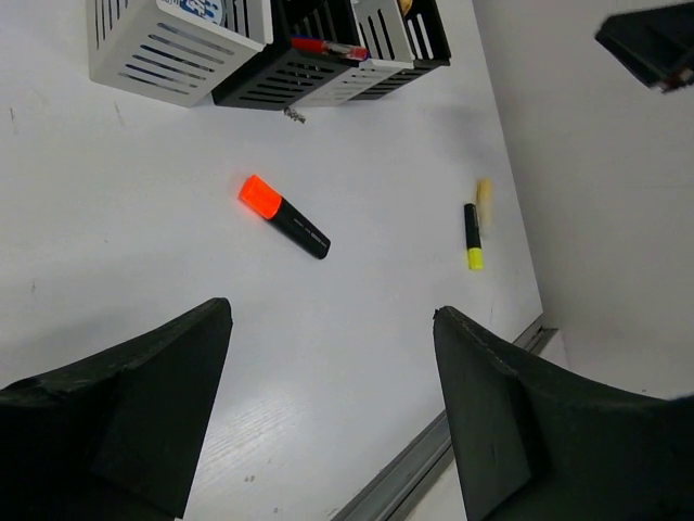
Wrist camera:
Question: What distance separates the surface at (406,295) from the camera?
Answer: The surface at (406,295) sits about 52.9 cm away.

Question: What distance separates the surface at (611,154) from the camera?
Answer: The surface at (611,154) sits about 76.7 cm away.

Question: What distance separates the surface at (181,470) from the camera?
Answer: The surface at (181,470) sits about 10.9 cm away.

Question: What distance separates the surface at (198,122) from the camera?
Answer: The surface at (198,122) sits about 35.3 cm away.

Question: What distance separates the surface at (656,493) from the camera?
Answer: The surface at (656,493) sits about 4.9 cm away.

